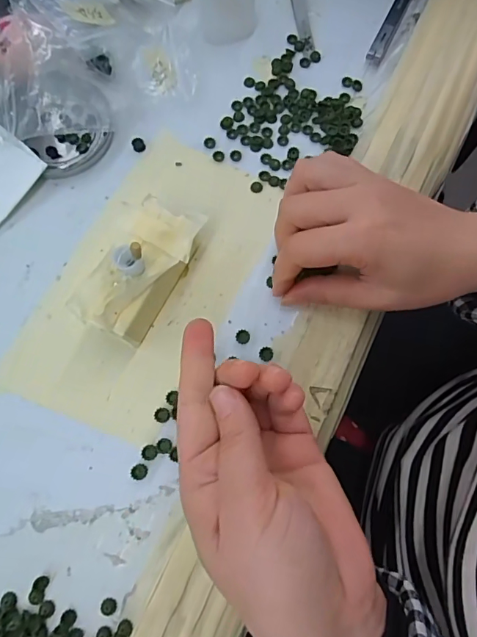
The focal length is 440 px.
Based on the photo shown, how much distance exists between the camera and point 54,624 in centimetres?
24.9

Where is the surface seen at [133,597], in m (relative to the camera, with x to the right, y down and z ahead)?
(-0.055, 0.152, 0.250)

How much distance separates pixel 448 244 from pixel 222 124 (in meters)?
0.181

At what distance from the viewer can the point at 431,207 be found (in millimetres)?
237

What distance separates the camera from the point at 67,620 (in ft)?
0.817

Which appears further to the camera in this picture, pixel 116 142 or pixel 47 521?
pixel 116 142

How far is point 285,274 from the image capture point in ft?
0.825

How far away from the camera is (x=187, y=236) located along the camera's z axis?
0.857ft

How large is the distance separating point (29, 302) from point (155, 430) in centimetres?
11.7

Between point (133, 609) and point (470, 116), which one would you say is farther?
point (470, 116)

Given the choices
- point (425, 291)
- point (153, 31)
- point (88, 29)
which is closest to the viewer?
point (425, 291)

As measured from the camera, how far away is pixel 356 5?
13.02 inches

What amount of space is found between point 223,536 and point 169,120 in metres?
0.269

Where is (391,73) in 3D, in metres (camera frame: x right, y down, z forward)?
(0.116, -0.185, 0.313)

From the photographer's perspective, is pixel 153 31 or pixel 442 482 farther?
pixel 153 31

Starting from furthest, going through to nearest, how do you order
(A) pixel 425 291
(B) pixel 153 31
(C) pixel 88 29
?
(B) pixel 153 31 → (C) pixel 88 29 → (A) pixel 425 291

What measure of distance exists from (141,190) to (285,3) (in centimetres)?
19.0

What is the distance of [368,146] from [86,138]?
200 mm

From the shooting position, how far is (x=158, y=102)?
0.317m

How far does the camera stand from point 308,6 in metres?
0.332

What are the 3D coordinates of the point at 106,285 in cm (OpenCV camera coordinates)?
(-7.4, -2.0, 25.8)

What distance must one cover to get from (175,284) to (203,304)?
23mm

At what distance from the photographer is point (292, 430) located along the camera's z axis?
8.66 inches
